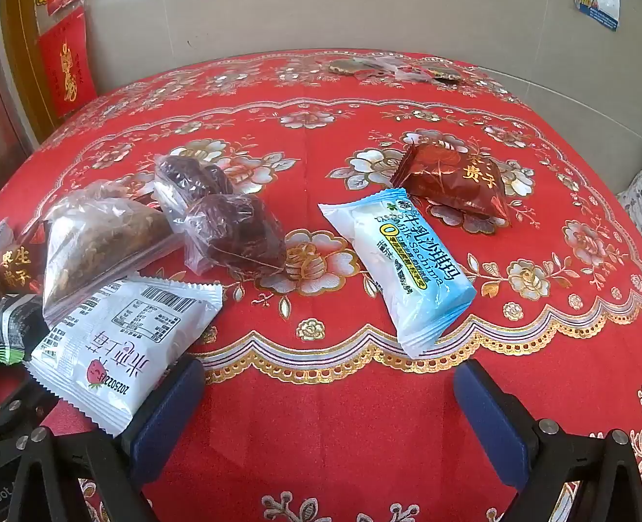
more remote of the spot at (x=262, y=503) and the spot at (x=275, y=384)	The spot at (x=275, y=384).
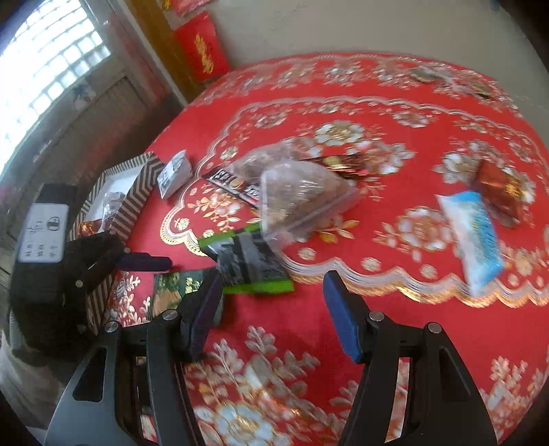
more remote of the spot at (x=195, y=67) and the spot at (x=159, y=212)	The spot at (x=195, y=67).
